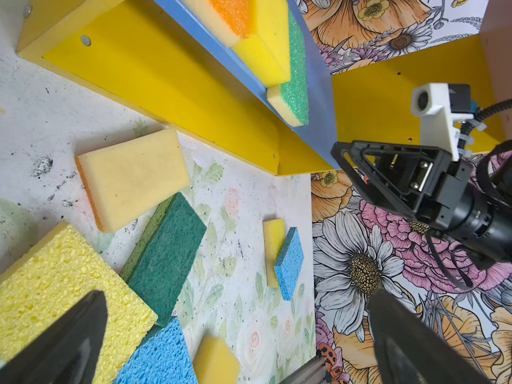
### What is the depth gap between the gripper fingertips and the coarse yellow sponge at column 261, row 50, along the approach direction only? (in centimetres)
16.0 cm forward.

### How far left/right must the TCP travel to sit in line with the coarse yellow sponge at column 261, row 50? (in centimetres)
For the coarse yellow sponge at column 261, row 50: 2.0 cm right.

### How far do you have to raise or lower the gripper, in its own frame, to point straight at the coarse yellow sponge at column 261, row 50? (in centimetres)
For the arm to point straight at the coarse yellow sponge at column 261, row 50, its up/down shift in the gripper's frame is 6.0 cm up.

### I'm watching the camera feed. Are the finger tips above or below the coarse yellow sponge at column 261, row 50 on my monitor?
The finger tips appear below the coarse yellow sponge at column 261, row 50 in the photo.

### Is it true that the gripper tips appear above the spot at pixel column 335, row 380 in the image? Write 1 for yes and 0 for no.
1.

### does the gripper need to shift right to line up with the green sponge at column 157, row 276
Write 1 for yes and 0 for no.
0

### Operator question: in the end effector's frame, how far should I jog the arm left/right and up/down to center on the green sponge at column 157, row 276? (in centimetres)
The alignment correction needed for the green sponge at column 157, row 276 in gripper coordinates is 8.4 cm left and 14.8 cm down.

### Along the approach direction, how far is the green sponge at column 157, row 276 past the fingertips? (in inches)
I'd say 5.5 in.

